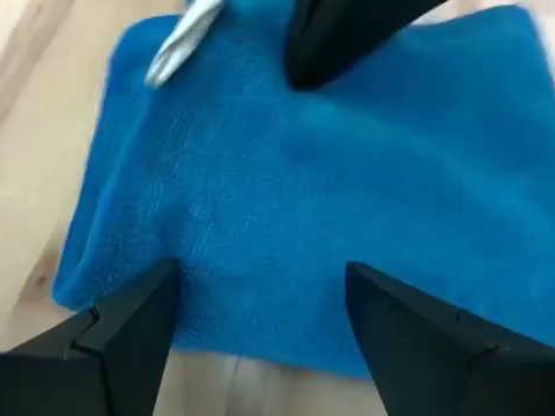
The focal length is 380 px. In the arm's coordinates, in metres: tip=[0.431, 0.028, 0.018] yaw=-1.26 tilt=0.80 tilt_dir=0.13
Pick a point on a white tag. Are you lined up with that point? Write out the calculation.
White tag: pixel (182, 42)
Spot straight below the gripper: (262, 276)
Gap right in the picture ≈ -0.028 m
Gap up in the picture ≈ 0.057 m
Picture right, in the arm's axes = (cos(yaw), sin(yaw)) = (cos(-1.26), sin(-1.26)) = (0.306, -0.952)
Picture up, in the arm's axes = (-sin(yaw), cos(yaw)) = (0.952, 0.306)
Move = gap right × picture right + gap up × picture up = -0.028 × (0.306, -0.952) + 0.057 × (0.952, 0.306) = (0.046, 0.044) m
Target = tip + move = (0.431, 0.028) + (0.046, 0.044) = (0.477, 0.072) m
Distance to move = √(0.046² + 0.044²) = 0.064 m
Lined up (within 0.02 m)? 0.064 ≥ 0.02, so no
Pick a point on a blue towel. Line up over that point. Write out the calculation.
Blue towel: pixel (394, 171)
Spot straight below the gripper: (262, 276)
Gap right in the picture ≈ 0.042 m
Gap up in the picture ≈ 0.033 m
Picture right, in the arm's axes = (cos(yaw), sin(yaw)) = (cos(-1.26), sin(-1.26)) = (0.306, -0.952)
Picture up, in the arm's axes = (-sin(yaw), cos(yaw)) = (0.952, 0.306)
Move = gap right × picture right + gap up × picture up = 0.042 × (0.306, -0.952) + 0.033 × (0.952, 0.306) = (0.044, -0.030) m
Target = tip + move = (0.431, 0.028) + (0.044, -0.030) = (0.475, -0.002) m
Distance to move = √(0.044² + (-0.030)²) = 0.053 m
Lined up already (within 0.02 m)? 0.053 ≥ 0.02, so no
